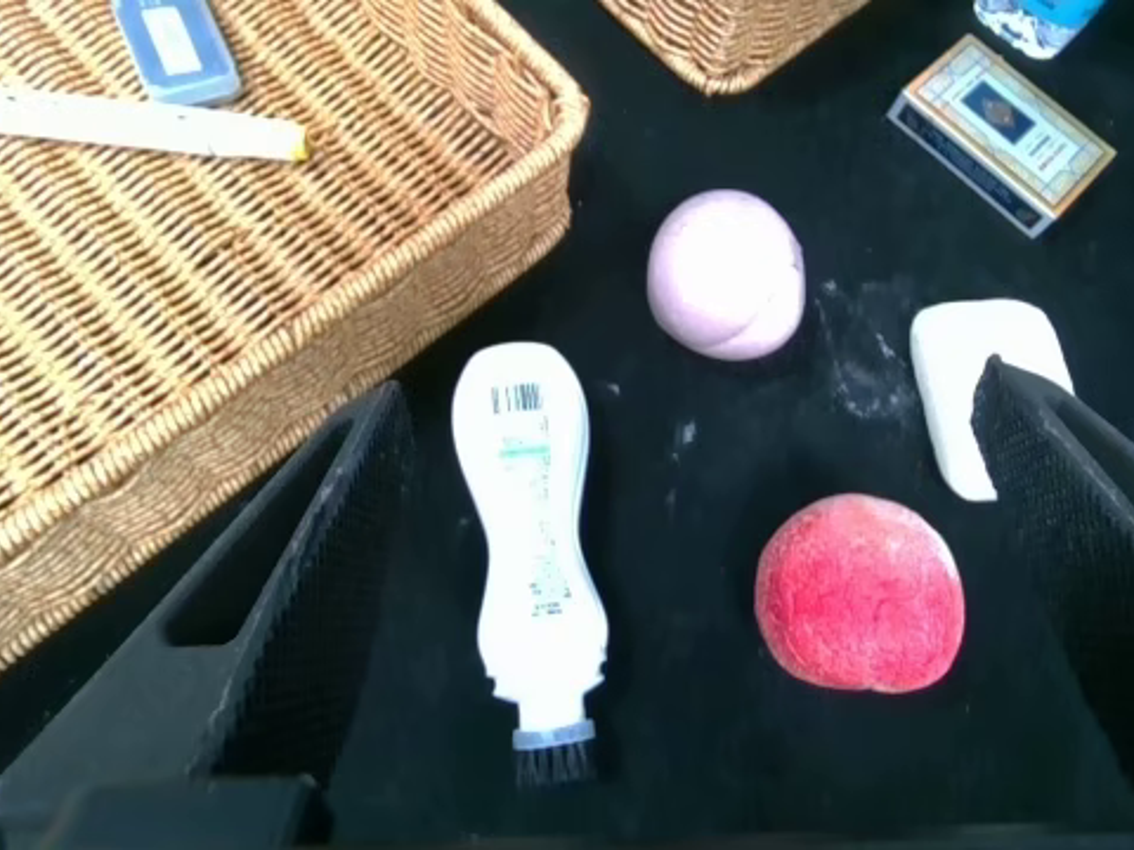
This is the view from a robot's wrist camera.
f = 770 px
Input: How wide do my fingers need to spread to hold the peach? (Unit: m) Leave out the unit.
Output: 0.066
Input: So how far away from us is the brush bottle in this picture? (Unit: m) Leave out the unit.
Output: 0.252
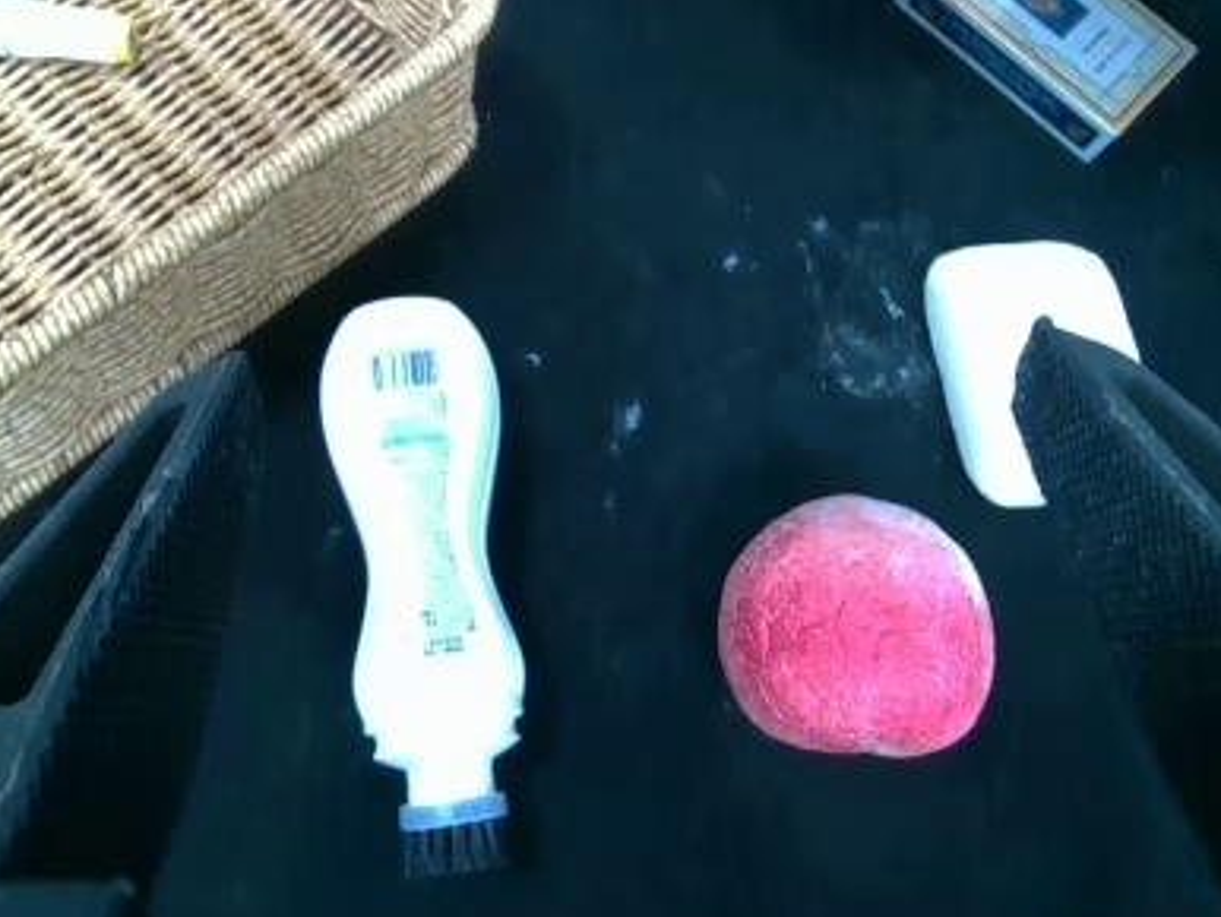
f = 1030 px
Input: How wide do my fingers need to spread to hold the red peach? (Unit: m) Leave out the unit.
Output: 0.067
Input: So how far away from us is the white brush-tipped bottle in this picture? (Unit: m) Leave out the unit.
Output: 0.257
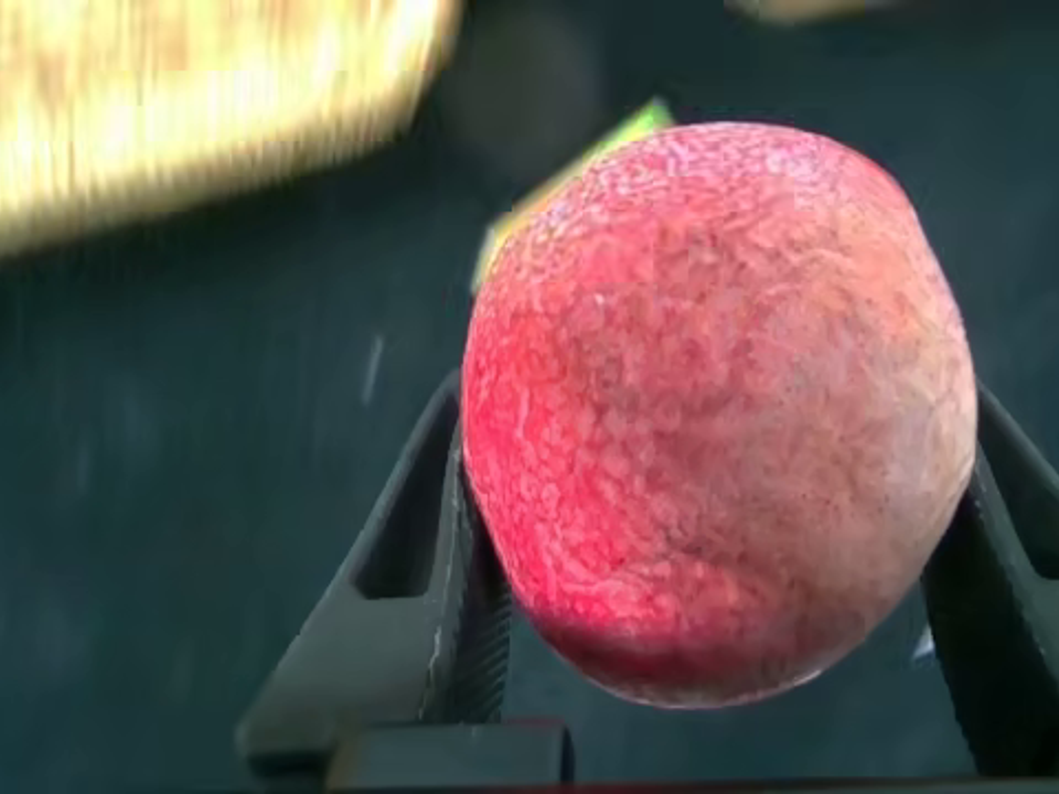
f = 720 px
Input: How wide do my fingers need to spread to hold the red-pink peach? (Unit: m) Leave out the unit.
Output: 0.054
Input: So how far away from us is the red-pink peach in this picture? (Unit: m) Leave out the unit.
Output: 0.064
